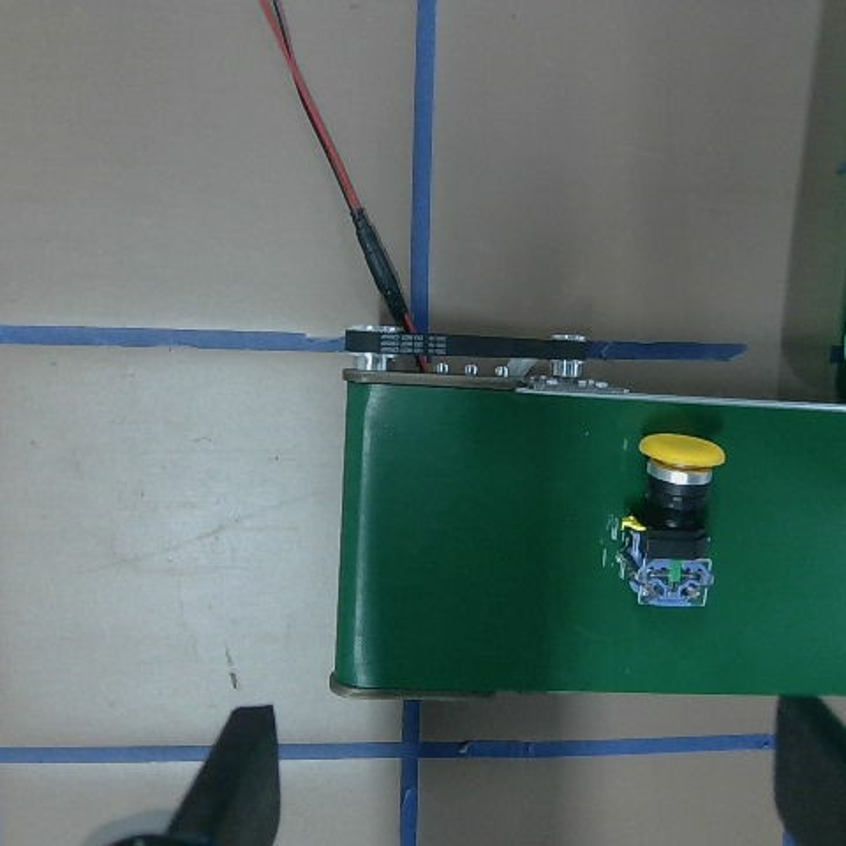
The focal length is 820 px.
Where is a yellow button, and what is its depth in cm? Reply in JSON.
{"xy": [675, 450], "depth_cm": 38.7}
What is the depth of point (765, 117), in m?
0.45
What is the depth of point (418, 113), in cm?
43.5
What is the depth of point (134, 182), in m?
0.43
